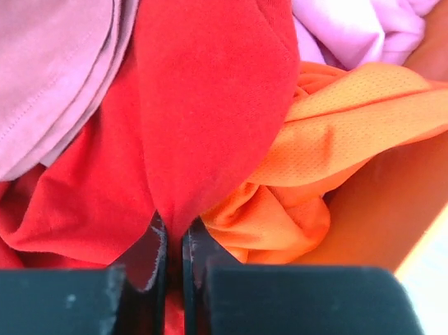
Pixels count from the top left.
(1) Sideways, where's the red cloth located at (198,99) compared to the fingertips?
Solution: 0.9 centimeters right.
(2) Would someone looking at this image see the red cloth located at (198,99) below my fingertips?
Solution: No.
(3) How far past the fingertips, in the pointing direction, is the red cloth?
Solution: About 2.6 centimeters, forward only.
